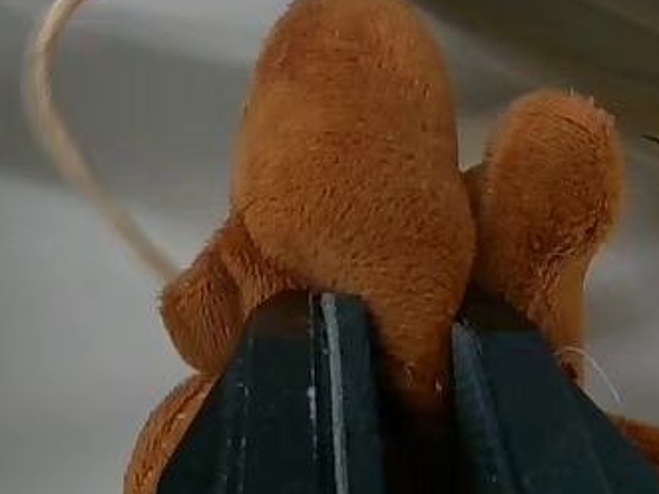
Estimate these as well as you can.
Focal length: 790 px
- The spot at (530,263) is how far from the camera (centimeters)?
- Estimated at 9.4 cm.
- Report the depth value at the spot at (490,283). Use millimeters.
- 94 mm from the camera.
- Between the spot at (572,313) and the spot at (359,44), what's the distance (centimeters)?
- Roughly 4.3 cm.
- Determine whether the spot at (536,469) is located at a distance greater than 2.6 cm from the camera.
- Yep.
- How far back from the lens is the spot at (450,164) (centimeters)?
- Around 9.4 cm.
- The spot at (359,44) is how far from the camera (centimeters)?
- Looks like 9.8 cm.
